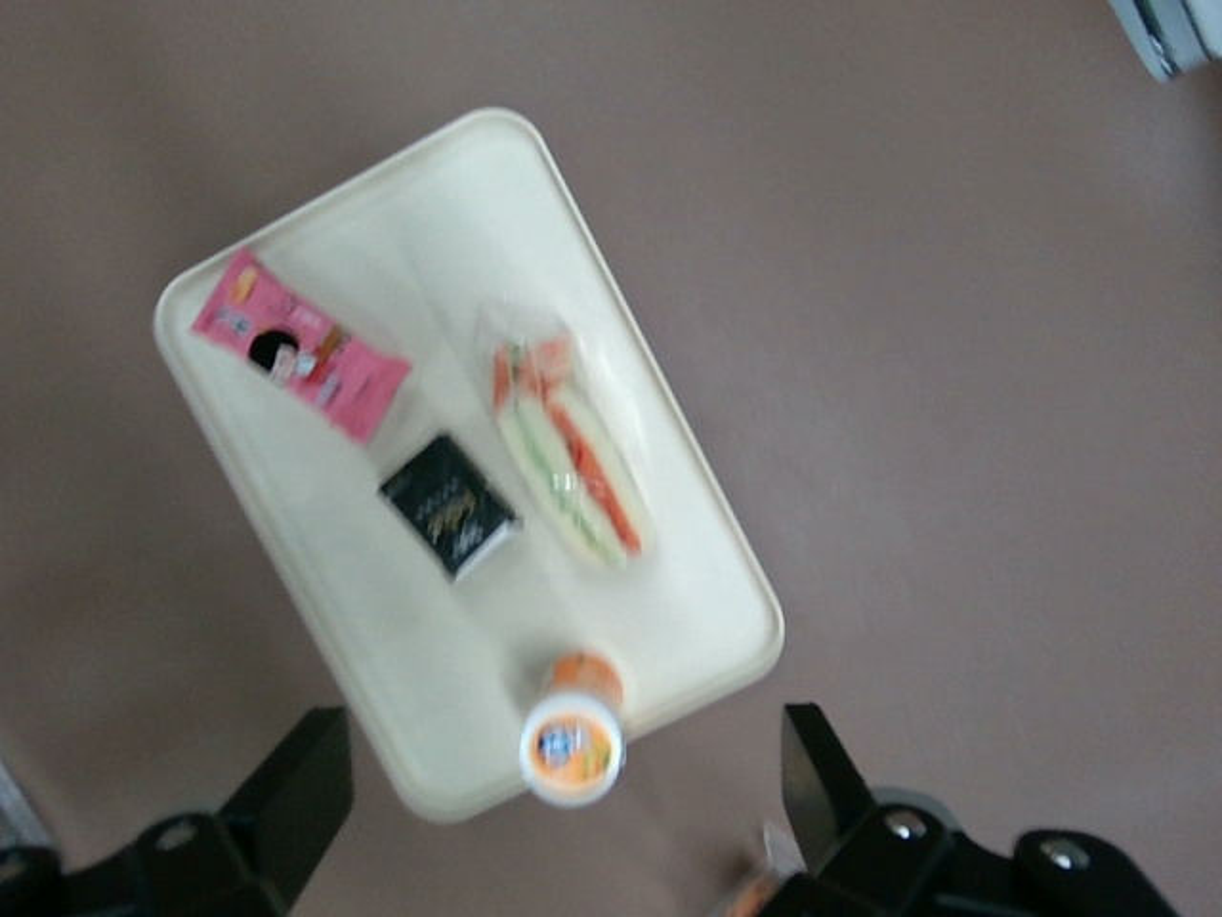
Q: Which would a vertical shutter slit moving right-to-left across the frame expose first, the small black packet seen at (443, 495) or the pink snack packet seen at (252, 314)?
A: The small black packet
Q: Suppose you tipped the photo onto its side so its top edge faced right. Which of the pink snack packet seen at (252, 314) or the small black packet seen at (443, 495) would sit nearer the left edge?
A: The small black packet
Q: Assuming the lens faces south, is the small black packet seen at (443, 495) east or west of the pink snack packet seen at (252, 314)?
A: West
